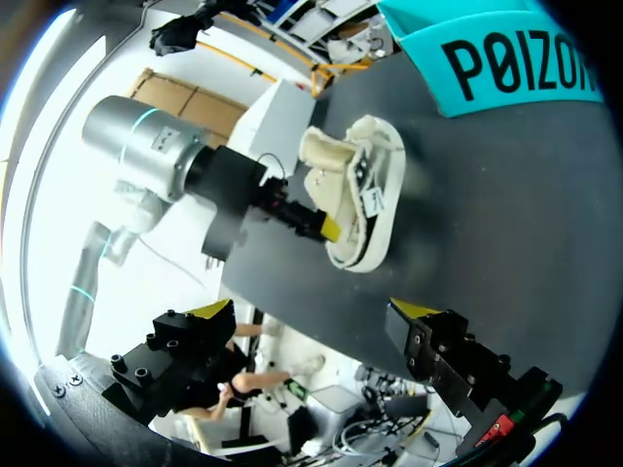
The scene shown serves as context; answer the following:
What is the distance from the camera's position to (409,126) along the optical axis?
29.4cm

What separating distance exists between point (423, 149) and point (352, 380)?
3.562ft

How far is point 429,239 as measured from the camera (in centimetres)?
23.3

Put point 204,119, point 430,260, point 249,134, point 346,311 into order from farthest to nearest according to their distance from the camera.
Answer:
1. point 204,119
2. point 249,134
3. point 346,311
4. point 430,260

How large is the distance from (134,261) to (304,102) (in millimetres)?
1546

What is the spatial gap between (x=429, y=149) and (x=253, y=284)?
1.722ft

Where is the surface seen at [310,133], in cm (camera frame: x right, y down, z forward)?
(-0.2, -13.0, 25.5)

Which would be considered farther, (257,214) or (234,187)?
(257,214)

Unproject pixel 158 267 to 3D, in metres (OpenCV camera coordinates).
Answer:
(-1.167, 0.276, 1.240)

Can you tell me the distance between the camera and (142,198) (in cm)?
19.8

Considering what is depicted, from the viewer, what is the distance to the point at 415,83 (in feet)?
0.971

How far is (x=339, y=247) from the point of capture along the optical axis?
28.7 cm

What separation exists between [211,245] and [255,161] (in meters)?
0.100

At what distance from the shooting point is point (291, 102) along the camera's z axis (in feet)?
1.723

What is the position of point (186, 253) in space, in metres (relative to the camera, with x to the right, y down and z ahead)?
(-0.972, 0.176, 1.392)

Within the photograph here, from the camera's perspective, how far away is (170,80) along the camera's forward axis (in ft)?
3.582

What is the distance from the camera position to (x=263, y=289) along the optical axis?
502 mm

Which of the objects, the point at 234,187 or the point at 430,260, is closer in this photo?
the point at 234,187

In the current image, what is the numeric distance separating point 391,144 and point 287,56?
2264 mm

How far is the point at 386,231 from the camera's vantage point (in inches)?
10.71

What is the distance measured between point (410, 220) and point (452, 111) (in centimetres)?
19.1

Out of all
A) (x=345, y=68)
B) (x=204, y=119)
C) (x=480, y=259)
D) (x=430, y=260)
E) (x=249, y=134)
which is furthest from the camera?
(x=345, y=68)

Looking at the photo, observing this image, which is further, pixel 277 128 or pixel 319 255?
pixel 277 128
